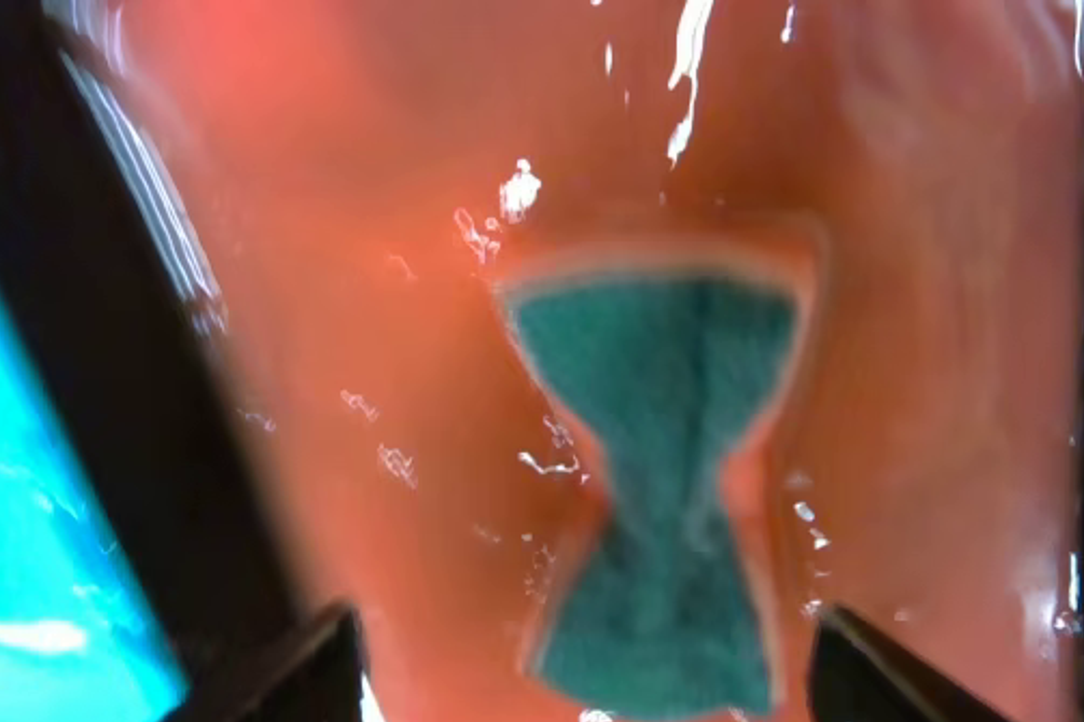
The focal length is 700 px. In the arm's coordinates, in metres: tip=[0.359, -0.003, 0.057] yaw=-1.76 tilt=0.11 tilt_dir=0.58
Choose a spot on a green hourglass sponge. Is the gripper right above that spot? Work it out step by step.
Green hourglass sponge: at (656, 518)
Spot straight below the gripper: (600, 510)
Offset right in the image: about 0.010 m
Offset up in the image: about 0.000 m
Image right, in the arm's axes = (cos(yaw), sin(yaw)) = (cos(-1.76), sin(-1.76)) = (-0.188, -0.982)
Image up, in the arm's axes = (-sin(yaw), cos(yaw)) = (0.982, -0.188)
Move = offset right * image right + offset up * image up = 0.010 * (-0.188, -0.982) + 0.000 * (0.982, -0.188) = (-0.002, -0.010) m
Target = tip + move = (0.359, -0.003) + (-0.002, -0.010) = (0.357, -0.013) m
Length of the move = sqrt((-0.002)^2 + (-0.010)^2) = 0.010 m
Lined up (within 0.02 m)? 0.010 < 0.02, so yes
